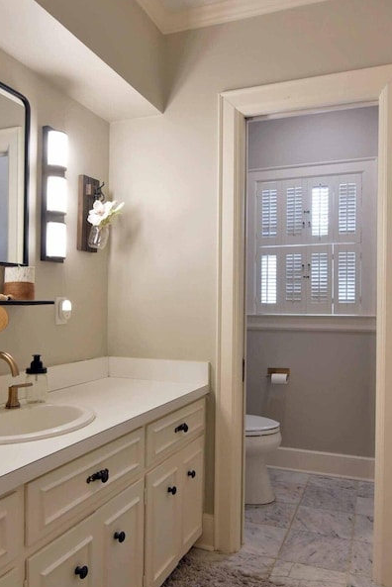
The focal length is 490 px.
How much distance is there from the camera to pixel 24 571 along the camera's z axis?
3.85 feet

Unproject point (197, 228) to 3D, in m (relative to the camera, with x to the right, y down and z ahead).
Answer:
(0.01, -0.32, 2.38)

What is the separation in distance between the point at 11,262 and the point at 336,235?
2291 mm

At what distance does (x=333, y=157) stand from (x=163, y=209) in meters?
1.55

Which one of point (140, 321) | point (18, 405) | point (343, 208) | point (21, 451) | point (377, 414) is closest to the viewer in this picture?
point (21, 451)

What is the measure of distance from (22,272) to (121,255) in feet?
2.46

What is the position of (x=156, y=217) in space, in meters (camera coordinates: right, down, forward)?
(-0.20, -0.38, 2.46)

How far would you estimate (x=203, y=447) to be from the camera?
2323 mm

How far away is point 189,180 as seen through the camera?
240 centimetres

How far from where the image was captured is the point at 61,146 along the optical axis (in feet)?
7.02

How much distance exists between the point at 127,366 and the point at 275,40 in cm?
172

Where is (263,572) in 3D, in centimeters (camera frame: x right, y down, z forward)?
(30, 123, 214)

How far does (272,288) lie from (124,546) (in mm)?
2299

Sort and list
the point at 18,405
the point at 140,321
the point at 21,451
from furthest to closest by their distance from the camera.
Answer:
the point at 140,321 → the point at 18,405 → the point at 21,451

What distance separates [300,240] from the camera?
138 inches

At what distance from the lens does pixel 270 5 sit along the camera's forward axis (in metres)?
2.27

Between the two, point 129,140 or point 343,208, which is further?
point 343,208

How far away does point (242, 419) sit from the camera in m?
2.34

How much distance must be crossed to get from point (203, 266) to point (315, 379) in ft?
4.95

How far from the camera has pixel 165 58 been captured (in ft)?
8.11

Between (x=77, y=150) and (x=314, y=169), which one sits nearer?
(x=77, y=150)

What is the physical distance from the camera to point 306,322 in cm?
345

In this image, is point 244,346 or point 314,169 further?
point 314,169
